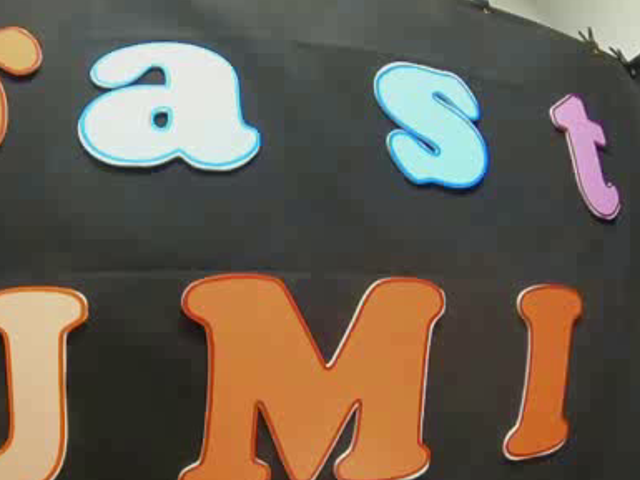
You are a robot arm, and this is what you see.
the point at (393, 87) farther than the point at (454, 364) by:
15.0 cm
